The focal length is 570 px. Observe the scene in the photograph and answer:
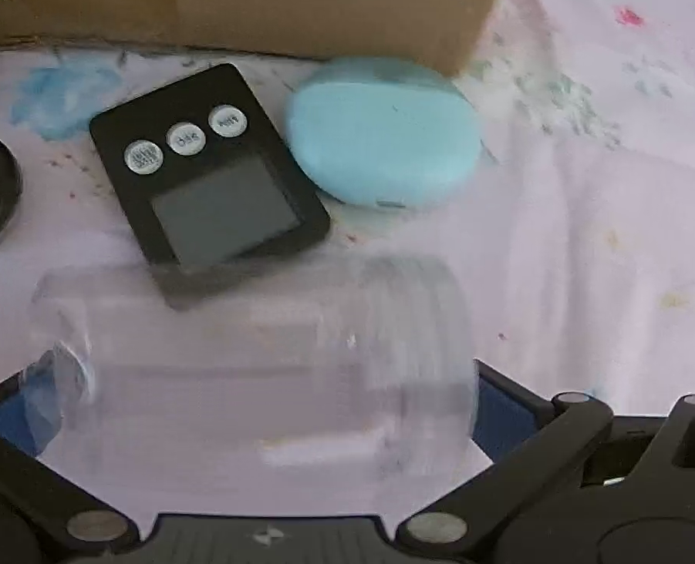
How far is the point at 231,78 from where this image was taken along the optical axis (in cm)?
16.8

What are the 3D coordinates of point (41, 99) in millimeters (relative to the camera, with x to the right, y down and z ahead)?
(-101, -60, 164)

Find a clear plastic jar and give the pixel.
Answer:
[256, 346]

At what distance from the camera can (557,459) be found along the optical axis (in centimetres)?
7.5

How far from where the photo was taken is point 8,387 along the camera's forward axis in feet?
0.31

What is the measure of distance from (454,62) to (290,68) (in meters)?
0.06

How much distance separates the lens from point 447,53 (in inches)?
6.79

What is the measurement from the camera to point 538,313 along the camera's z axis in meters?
0.17

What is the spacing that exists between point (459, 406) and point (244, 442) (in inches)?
1.77

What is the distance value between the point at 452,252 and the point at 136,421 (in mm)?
103

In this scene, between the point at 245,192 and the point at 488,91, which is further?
the point at 488,91

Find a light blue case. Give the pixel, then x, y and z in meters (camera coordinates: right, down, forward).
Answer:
[383, 142], at (0.011, -0.039, 0.158)

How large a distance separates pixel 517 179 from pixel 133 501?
15.1 cm

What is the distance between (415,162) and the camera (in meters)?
0.16

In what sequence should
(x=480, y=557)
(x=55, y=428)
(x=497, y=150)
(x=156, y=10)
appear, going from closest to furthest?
(x=480, y=557) → (x=55, y=428) → (x=156, y=10) → (x=497, y=150)

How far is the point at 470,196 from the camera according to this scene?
0.18 meters

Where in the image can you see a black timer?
[210,183]

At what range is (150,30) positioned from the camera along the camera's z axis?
0.17 metres

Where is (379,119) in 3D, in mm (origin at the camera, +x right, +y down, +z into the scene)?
(10, -46, 159)

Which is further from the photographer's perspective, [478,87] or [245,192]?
[478,87]
